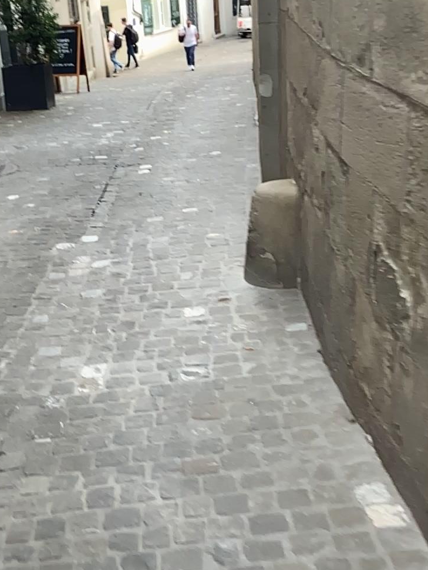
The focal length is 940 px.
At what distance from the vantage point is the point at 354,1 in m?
2.80

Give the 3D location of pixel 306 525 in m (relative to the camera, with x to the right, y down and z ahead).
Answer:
(0.24, 0.64, 2.56)

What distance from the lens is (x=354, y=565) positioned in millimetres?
2375

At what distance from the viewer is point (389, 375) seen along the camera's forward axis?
2.69m

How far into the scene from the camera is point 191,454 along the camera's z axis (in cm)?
297

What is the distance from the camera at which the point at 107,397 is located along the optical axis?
3.39m

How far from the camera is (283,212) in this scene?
4389 millimetres

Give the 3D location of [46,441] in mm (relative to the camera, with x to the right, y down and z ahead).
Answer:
(-561, 524, 3116)

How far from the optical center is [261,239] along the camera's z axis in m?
4.47

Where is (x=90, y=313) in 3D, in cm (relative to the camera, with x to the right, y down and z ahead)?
(-56, 13, 419)

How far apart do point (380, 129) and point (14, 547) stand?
1.53 metres

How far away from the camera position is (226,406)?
326 cm

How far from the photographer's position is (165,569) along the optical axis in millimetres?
2430
